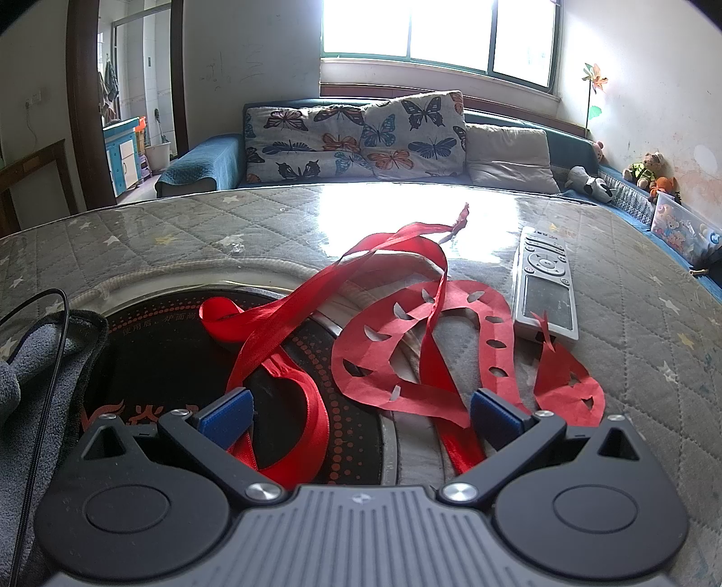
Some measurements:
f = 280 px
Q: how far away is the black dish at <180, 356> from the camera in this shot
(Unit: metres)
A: Around 0.161 m.
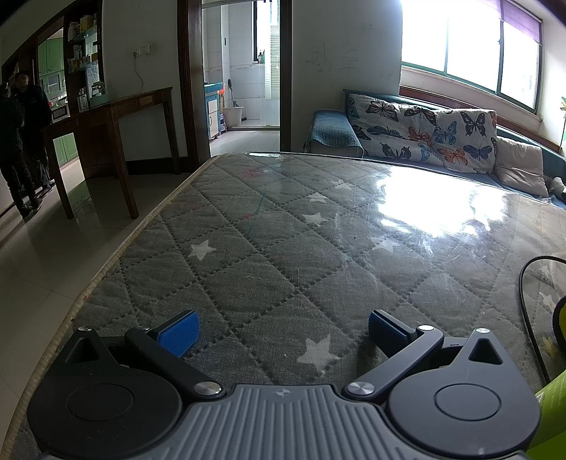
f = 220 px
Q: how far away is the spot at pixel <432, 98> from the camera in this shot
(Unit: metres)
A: Around 1.046 m.
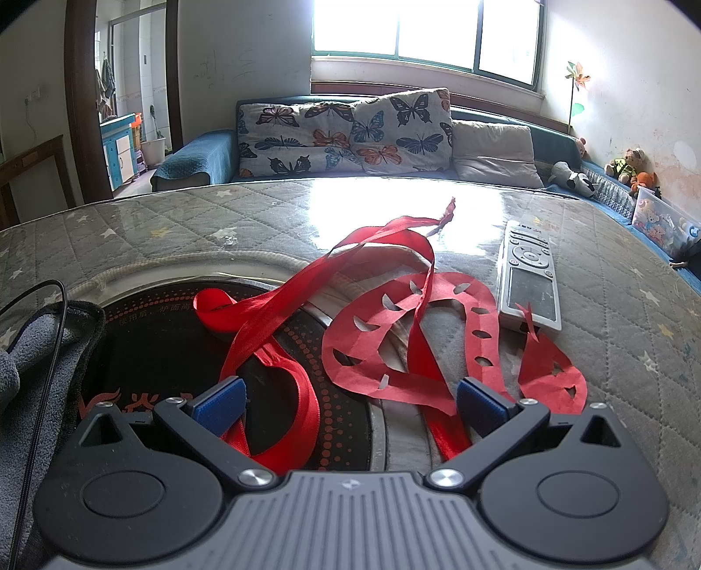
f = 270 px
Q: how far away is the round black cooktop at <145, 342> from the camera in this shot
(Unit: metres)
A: Around 0.162 m.
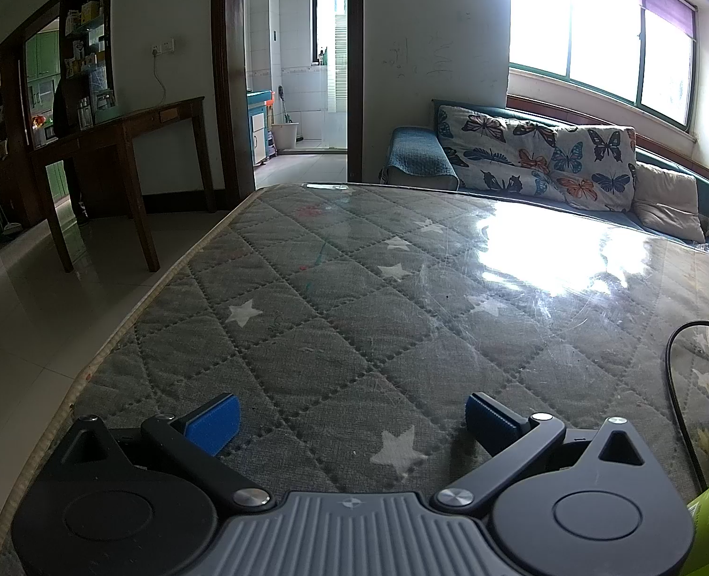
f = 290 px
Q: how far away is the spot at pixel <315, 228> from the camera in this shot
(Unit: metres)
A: Around 0.256 m.
